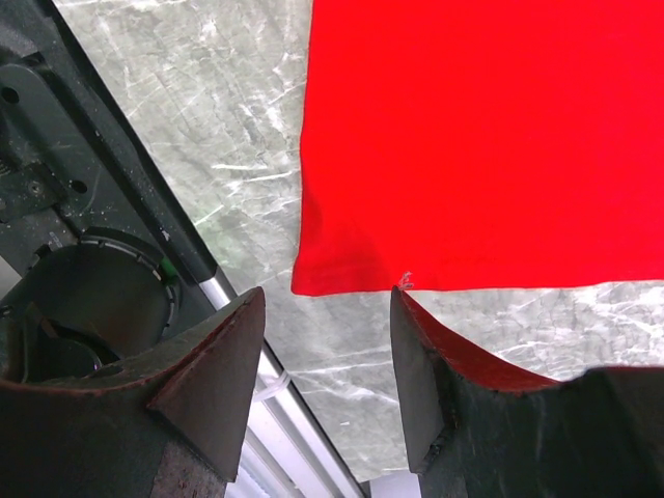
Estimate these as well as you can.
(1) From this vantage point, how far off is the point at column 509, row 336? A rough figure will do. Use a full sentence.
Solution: The image puts the point at column 509, row 336 at a depth of 26 cm.
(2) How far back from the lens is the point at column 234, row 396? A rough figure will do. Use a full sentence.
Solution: The range from the camera to the point at column 234, row 396 is 11 cm.
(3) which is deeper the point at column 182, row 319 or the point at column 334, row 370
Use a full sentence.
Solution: Ranking the point at column 182, row 319 and the point at column 334, row 370 by depth, the farther comes out as the point at column 334, row 370.
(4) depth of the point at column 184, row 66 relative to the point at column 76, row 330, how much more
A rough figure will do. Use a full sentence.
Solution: From the camera, the point at column 184, row 66 is more distant than the point at column 76, row 330 by 4 cm.
